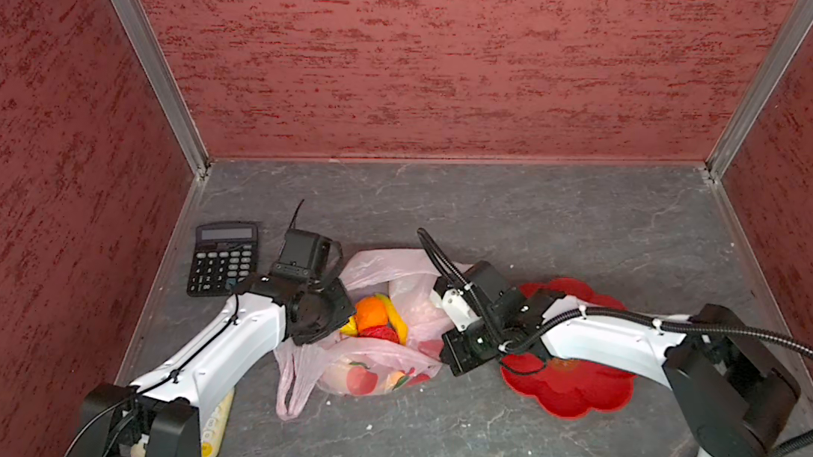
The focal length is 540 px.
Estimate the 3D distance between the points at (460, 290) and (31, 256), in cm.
59.8
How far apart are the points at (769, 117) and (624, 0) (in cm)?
41.3
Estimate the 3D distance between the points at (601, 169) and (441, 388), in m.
0.635
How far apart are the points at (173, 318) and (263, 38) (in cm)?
54.6
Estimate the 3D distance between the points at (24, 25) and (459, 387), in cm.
83.2
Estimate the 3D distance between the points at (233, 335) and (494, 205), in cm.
71.5
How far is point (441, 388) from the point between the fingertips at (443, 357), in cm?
5.4
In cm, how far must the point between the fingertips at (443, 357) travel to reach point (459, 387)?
6.0
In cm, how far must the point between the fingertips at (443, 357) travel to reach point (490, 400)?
10.5
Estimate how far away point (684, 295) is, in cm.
102.4
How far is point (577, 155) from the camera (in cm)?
125.8
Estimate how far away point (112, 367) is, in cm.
95.4
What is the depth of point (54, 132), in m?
0.802
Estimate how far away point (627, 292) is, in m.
1.027
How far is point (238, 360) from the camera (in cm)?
54.4
